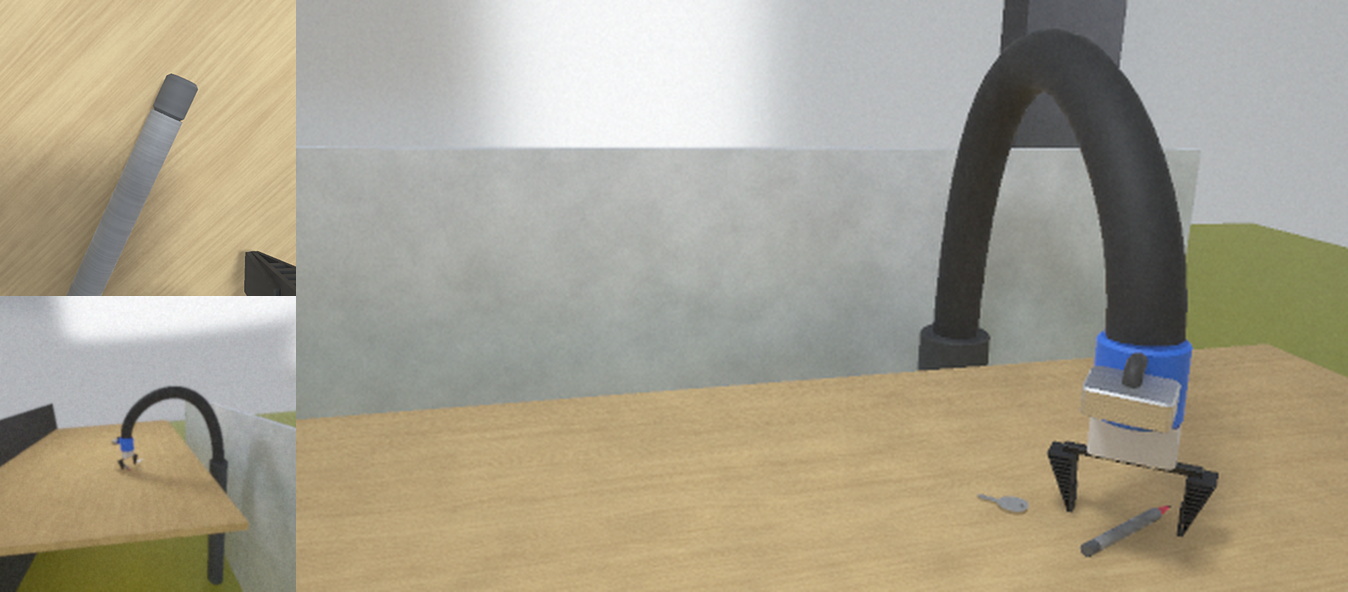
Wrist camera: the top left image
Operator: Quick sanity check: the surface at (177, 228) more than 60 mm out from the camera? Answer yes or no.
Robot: Yes.
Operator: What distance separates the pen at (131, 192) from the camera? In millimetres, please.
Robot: About 112 mm.
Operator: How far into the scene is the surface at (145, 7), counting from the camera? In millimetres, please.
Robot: About 114 mm.
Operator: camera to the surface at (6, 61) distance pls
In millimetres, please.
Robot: About 114 mm.
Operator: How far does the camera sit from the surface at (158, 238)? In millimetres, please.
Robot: About 126 mm.
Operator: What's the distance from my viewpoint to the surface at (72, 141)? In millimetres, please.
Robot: About 119 mm.
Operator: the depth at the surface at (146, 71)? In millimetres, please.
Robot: About 117 mm.
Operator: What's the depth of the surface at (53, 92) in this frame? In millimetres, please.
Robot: About 116 mm.
